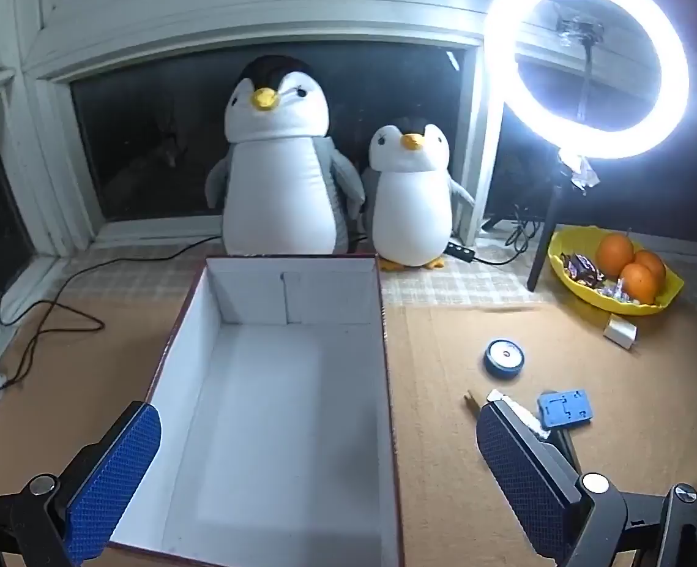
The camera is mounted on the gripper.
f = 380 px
In this image, which is closer: the spot at pixel [263, 260] or the spot at pixel [123, 165]? Reply in plain English. -> the spot at pixel [263, 260]
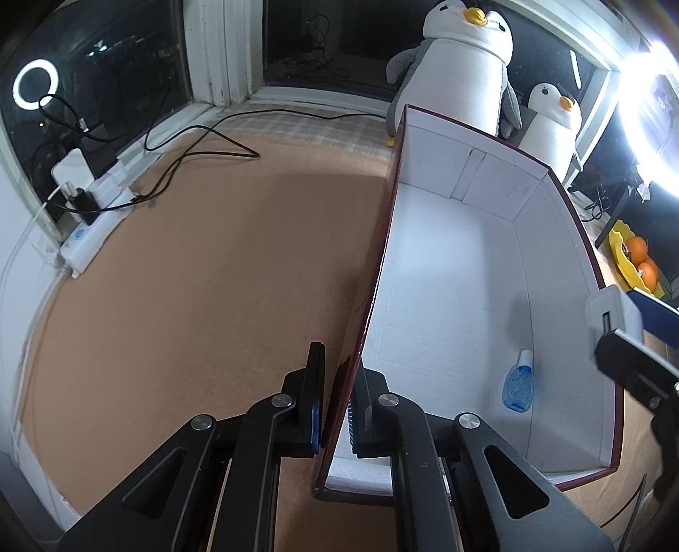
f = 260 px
In this image, which is closer: the spot at pixel [422, 267] or the spot at pixel [410, 386]? Reply in plain English. -> the spot at pixel [410, 386]
